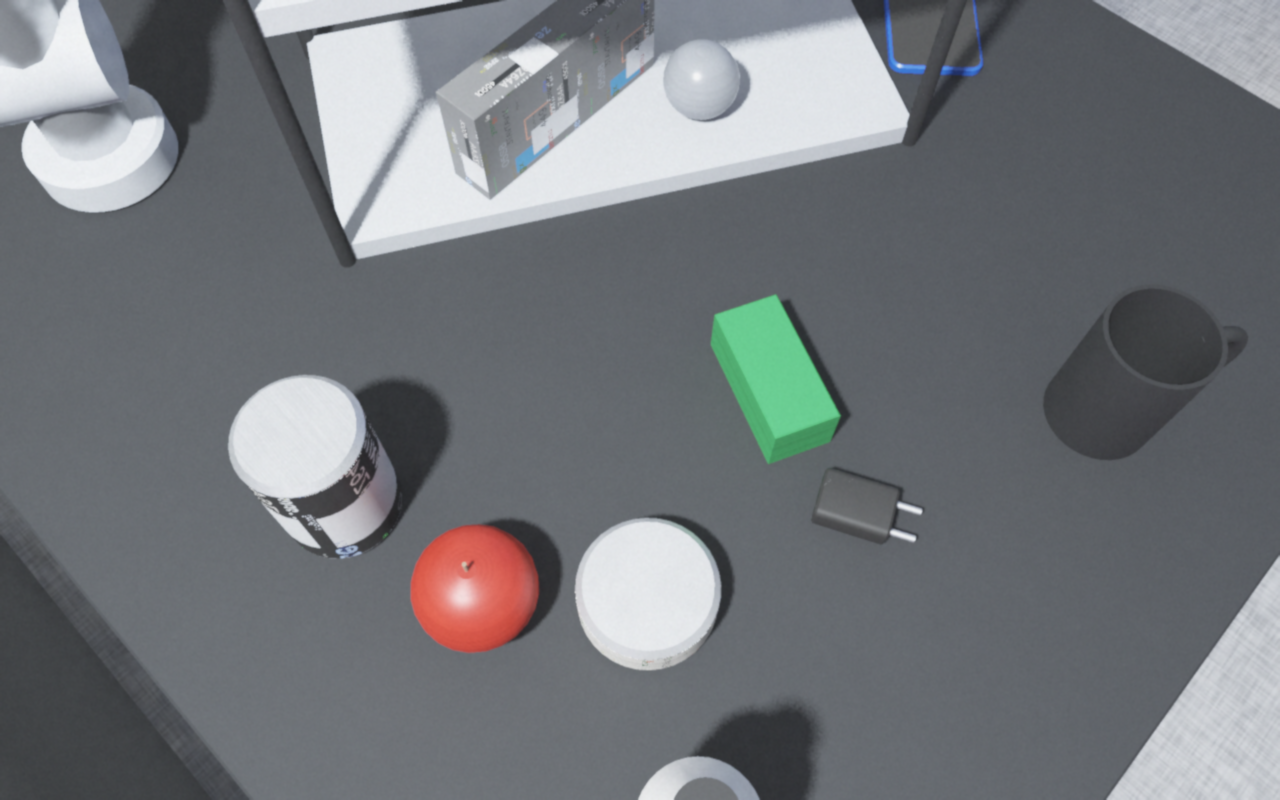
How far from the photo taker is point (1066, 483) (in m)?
0.668

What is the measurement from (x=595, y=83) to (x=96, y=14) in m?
0.340

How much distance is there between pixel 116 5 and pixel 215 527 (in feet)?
1.604

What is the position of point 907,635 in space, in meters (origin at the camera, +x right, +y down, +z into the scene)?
(0.161, 0.142, 0.622)

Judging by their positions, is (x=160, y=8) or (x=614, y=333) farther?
(x=160, y=8)

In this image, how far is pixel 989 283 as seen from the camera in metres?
0.738

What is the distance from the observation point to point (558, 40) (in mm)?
704

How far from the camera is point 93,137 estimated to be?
72.6cm

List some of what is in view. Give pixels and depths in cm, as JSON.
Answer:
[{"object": "plug", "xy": [859, 507], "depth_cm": 63.8}]

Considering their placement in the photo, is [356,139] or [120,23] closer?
[356,139]

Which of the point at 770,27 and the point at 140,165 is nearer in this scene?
the point at 140,165

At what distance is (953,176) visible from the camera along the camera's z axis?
782 mm

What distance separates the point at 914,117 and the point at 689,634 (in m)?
0.426

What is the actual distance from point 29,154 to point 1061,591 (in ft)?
2.513

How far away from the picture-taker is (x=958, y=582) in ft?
2.092

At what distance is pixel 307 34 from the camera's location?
31.95 inches

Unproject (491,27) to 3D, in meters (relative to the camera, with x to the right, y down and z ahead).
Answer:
(-0.119, -0.298, 0.826)

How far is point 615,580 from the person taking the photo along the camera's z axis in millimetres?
601
